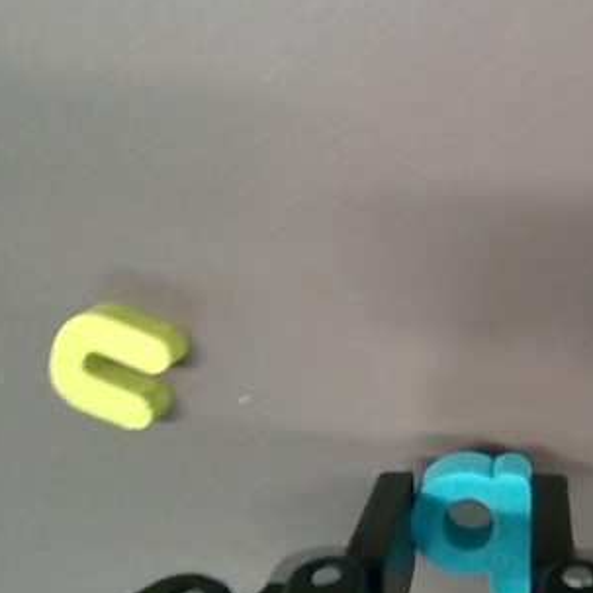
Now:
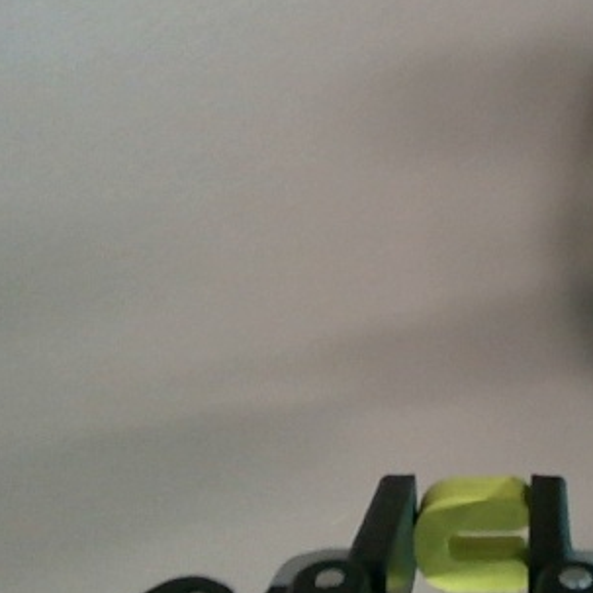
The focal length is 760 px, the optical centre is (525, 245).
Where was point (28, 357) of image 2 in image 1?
out of view
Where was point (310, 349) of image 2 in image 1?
[318, 93]
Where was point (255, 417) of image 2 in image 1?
[190, 171]
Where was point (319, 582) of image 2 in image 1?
on the gripper
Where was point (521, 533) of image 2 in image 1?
moved
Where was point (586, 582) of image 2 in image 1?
on the gripper
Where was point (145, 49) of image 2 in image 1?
out of view
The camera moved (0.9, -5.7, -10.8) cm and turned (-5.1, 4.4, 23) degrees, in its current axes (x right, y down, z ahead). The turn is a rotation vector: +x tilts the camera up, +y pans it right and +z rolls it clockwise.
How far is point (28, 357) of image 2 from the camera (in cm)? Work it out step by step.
Match in image 1: out of view, so can't triangulate
Estimated depth ≈ 24.0 cm
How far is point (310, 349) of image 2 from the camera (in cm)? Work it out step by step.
Match in image 1: (318, 93)
Lens distortion: small
With the camera's turn undone = (318, 93) rotated by (5.1, -4.4, -23) degrees = (192, 128)
Parallax in y = 128 − 349 = -221 px
Pixels from centre = 128 − 245 = -117 px
Depth = (focal length × move down − pixels from centre × move ahead) ÷ parallax = (760 × (-5.7) − (-117) × (-10.8)) ÷ (-221) = (-4332 − 1263.6) ÷ (-221) = -5595.6 ÷ (-221) = 25.3 cm
